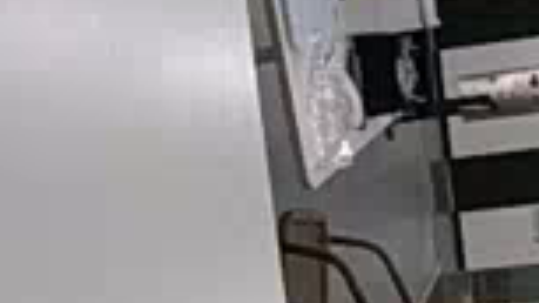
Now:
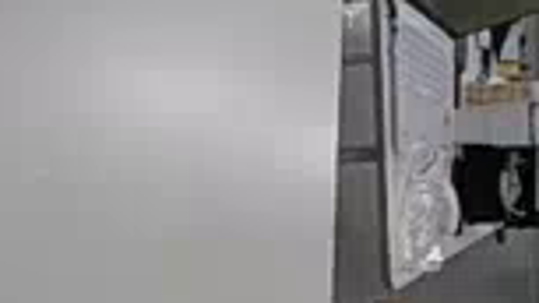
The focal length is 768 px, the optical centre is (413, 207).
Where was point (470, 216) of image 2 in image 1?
[371, 109]
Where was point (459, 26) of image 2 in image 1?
out of view
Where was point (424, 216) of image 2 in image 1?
[330, 111]
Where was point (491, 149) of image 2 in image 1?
[382, 37]
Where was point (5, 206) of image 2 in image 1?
out of view
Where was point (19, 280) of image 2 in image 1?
out of view
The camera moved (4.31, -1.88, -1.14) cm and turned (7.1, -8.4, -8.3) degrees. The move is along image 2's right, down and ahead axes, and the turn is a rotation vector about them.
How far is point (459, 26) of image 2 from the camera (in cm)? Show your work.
Match in image 1: out of view, so can't triangulate
Depth by eye ≈ 140.4 cm
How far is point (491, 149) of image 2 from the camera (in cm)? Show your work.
Match in image 1: (382, 37)
Lens distortion: small
Corrected for the turn = (382, 37) rotated by (-7.1, 8.4, 8.3) degrees = (512, 139)
Shift in x = 512 - 491 = 21 px
Pixels from centre = 512 - 413 = 99 px
Depth = (focal length * move right - pixels from centre * move ahead) / shift = (768 * 4.31 - 99 * (-1.14)) / 21 = (3310.08 - (-112.86)) / 21 = 3422.94 / 21 = 163.0 cm
